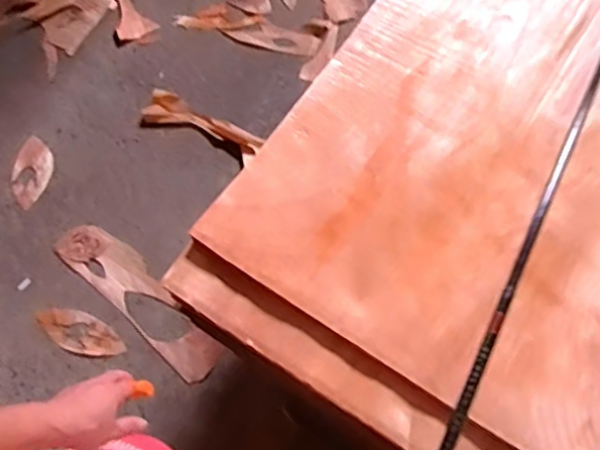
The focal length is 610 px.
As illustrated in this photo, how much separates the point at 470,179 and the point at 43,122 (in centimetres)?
117.0

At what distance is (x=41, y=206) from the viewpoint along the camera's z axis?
1601 millimetres

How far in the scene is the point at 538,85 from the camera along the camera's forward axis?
48.75 inches

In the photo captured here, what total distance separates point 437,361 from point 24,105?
133.3 cm

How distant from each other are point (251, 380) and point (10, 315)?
0.630m

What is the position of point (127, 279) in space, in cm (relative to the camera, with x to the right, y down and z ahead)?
(-43.1, 13.8, 152.6)

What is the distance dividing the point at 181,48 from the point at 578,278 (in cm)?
124.7

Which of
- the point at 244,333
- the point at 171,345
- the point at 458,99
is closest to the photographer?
the point at 244,333

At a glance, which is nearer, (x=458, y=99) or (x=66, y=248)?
(x=458, y=99)

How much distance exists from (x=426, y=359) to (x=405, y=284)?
0.136m

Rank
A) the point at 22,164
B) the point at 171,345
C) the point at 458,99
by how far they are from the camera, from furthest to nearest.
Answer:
the point at 22,164
the point at 171,345
the point at 458,99

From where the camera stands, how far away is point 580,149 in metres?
1.184

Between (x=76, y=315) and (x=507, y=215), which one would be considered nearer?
(x=507, y=215)

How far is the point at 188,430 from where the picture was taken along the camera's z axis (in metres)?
1.352

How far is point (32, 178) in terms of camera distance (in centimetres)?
162.1

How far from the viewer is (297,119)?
1.221 m

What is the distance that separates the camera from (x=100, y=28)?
1804 millimetres

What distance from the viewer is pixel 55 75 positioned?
174.5 centimetres

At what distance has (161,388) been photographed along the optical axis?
1392mm

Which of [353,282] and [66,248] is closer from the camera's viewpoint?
[353,282]

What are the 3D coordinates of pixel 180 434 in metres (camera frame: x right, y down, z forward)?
(-0.267, 0.466, 1.353)

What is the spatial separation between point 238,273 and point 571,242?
0.613 metres

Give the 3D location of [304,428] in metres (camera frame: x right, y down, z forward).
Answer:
(0.009, 0.437, 1.301)
